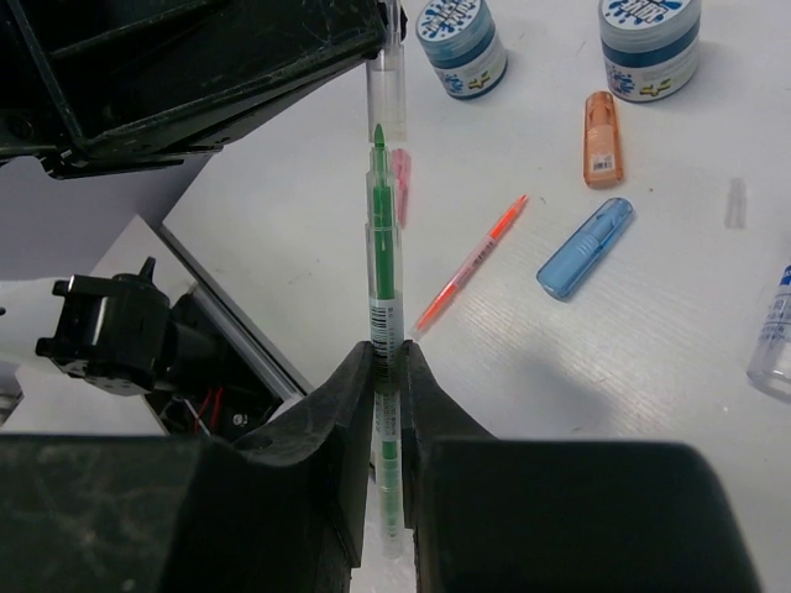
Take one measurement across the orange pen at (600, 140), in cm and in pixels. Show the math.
True size ~ 2.5 cm
Endpoints: (585, 140), (619, 140)
Size in pixels = 619 - 585 = 34 px
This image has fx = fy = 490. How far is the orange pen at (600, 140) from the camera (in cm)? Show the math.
Depth = focal length * true size / size in pixels = 490 * 2.5 / 34 = 36.0 cm
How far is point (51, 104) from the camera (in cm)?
11.8
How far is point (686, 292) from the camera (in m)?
0.310
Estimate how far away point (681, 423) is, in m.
0.285
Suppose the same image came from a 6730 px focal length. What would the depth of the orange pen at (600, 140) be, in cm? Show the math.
Depth = focal length * true size / size in pixels = 6730 * 2.5 / 34 = 494.9 cm
